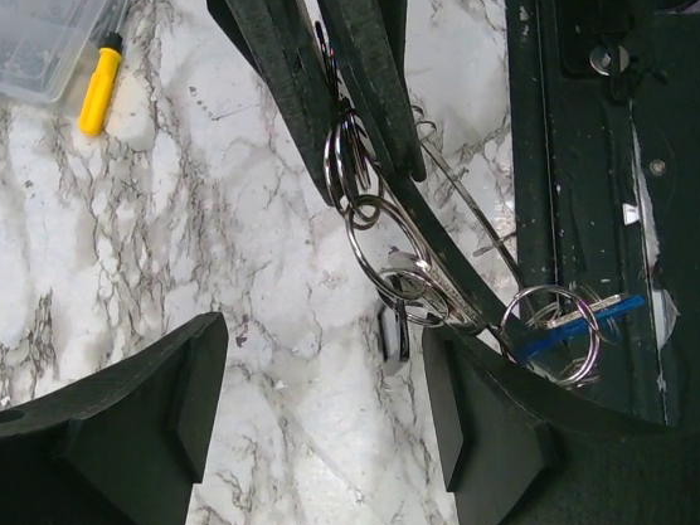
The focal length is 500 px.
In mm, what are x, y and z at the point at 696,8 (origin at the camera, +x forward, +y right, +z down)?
(406, 286, -210)

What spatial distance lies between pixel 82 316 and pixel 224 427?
0.494 ft

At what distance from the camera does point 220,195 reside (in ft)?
1.346

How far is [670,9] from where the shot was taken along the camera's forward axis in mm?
411

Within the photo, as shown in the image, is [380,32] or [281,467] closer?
[380,32]

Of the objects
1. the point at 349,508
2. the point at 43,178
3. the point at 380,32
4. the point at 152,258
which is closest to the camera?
the point at 380,32

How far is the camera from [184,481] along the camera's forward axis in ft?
0.368

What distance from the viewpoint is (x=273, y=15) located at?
0.085 metres

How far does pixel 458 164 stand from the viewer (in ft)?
1.301

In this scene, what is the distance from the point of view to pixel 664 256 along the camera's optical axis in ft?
1.183

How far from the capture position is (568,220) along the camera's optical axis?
37.8 cm

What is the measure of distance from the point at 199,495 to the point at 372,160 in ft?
1.111

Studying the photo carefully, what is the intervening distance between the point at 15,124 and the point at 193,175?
0.614 ft

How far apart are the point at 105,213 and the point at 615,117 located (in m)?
0.427

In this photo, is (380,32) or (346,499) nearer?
(380,32)

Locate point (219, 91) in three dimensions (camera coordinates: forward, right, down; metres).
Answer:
(0.435, -0.115, -0.151)

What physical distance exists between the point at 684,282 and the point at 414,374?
0.205m

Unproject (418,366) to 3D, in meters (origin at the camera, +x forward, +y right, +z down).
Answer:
(0.361, 0.050, 0.076)

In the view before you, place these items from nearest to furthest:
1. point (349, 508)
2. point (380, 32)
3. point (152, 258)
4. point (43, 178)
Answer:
point (380, 32)
point (349, 508)
point (152, 258)
point (43, 178)

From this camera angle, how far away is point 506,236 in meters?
0.378

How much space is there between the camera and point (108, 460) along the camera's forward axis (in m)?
0.077

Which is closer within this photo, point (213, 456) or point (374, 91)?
point (374, 91)
